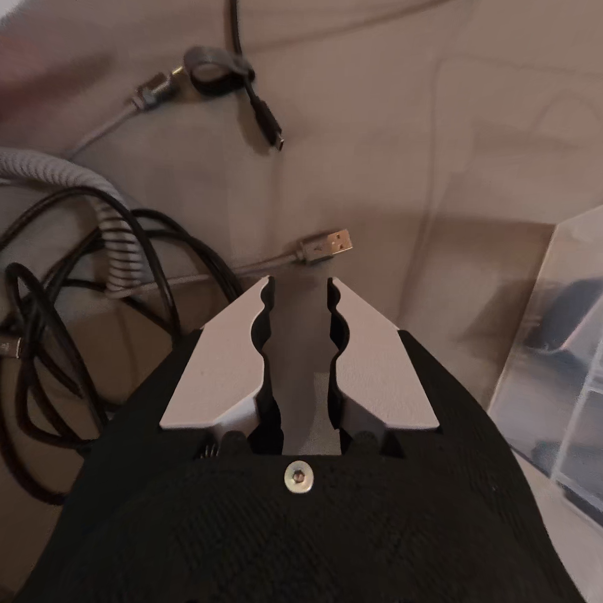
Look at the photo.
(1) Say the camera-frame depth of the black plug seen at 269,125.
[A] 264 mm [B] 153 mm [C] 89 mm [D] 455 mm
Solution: B
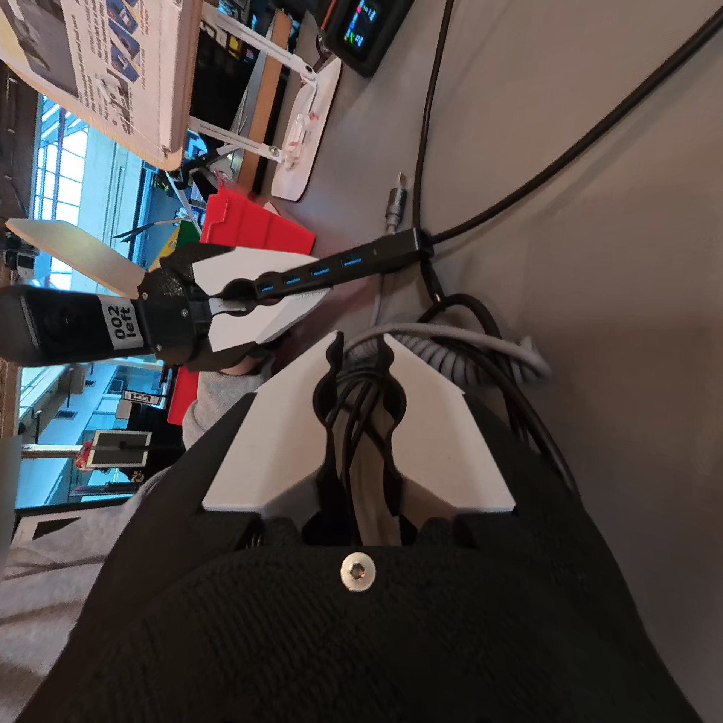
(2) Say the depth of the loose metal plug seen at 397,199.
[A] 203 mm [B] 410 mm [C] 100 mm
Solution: A
